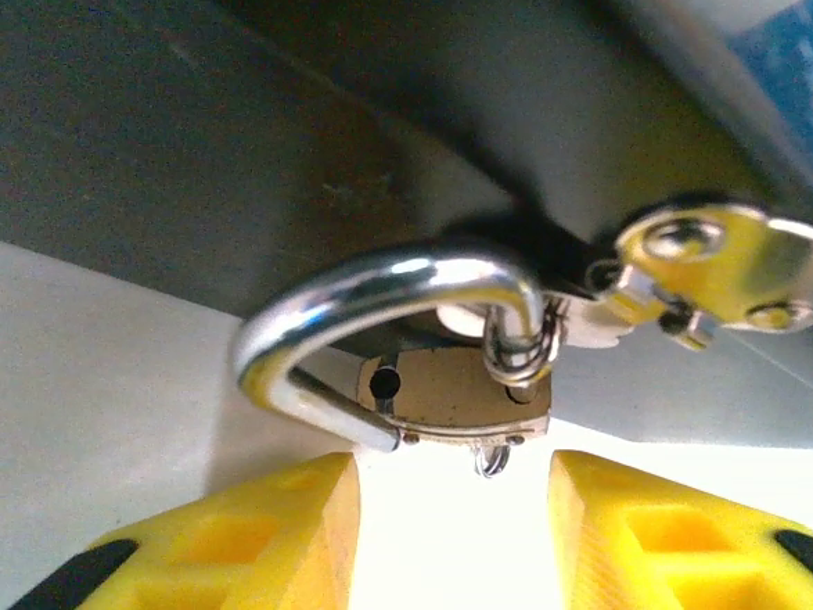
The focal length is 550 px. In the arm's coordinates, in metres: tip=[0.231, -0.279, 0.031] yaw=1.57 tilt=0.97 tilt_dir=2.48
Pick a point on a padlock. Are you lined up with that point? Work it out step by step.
Padlock: pixel (457, 395)
Where the gripper would land if lowered vertically: (382, 472)
Offset right in the picture ≈ 0.000 m
Offset up in the picture ≈ 0.014 m
Picture right, in the arm's axes = (cos(yaw), sin(yaw)) = (cos(1.57), sin(1.57)) = (0.001, 1.000)
Picture up, in the arm's axes = (-sin(yaw), cos(yaw)) = (-1.000, 0.001)
Move = offset right · picture right + offset up · picture up = 0.000 · (0.001, 1.000) + 0.014 · (-1.000, 0.001) = (-0.014, 0.000) m
New position = tip + move = (0.231, -0.279) + (-0.014, 0.000) = (0.217, -0.279) m
Distance to move = √((-0.014)² + 0.000²) = 0.014 m
Lined up (within 0.02 m)? 0.014 < 0.02, so yes
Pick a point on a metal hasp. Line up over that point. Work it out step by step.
Metal hasp: pixel (734, 269)
Where the gripper would land if lowered vertically: (382, 472)
Offset right in the picture ≈ -0.009 m (measured in the arm's xy plane; from this camera angle, the point appears right of the landing spot)
Offset up in the picture ≈ 0.024 m
Picture right, in the arm's axes = (cos(yaw), sin(yaw)) = (cos(1.57), sin(1.57)) = (0.001, 1.000)
Picture up, in the arm's axes = (-sin(yaw), cos(yaw)) = (-1.000, 0.001)
Move = offset right · picture right + offset up · picture up = -0.009 · (0.001, 1.000) + 0.024 · (-1.000, 0.001) = (-0.024, -0.009) m
New position = tip + move = (0.231, -0.279) + (-0.024, -0.009) = (0.207, -0.288) m
Distance to move = √((-0.024)² + (-0.009)²) = 0.026 m
Lined up to begin with (within 0.02 m)? 0.026 ≥ 0.02, so no
